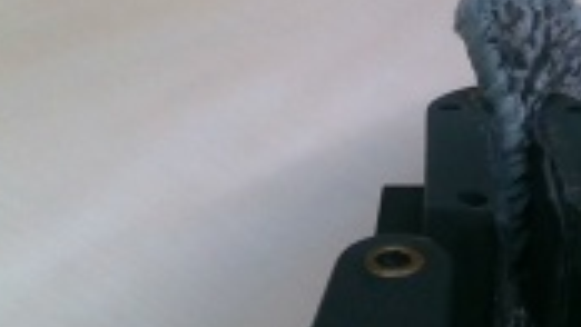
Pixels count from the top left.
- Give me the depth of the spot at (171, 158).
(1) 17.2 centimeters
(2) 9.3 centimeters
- 1
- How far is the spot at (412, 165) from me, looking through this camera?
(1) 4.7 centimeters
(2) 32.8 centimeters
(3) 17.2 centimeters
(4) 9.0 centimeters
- 3
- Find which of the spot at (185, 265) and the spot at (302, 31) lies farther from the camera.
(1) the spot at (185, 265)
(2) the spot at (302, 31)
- 2
